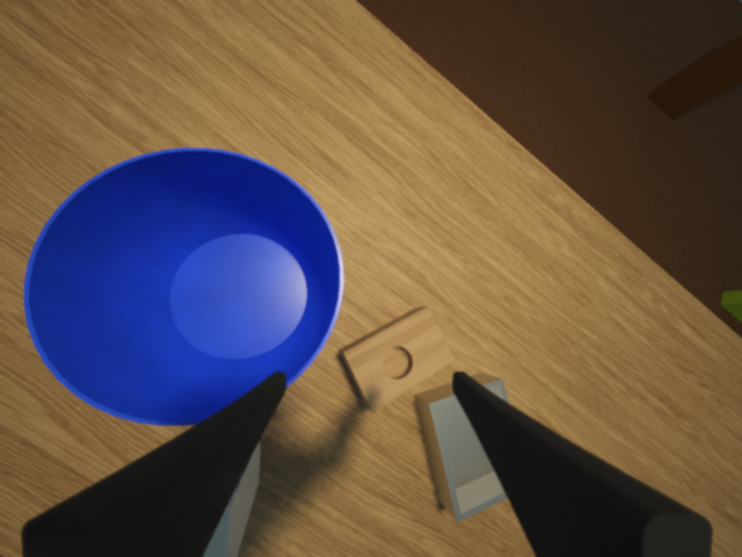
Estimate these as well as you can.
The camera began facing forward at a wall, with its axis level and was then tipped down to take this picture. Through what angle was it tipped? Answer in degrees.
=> ~73 degrees
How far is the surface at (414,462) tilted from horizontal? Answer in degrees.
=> ~0 degrees
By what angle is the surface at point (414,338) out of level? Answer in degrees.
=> ~0 degrees
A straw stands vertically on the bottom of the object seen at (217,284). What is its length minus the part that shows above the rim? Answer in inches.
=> ~4 inches
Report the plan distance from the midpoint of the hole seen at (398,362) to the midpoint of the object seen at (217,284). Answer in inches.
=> ~7 inches
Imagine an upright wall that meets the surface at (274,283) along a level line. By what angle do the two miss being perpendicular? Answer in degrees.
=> ~0 degrees
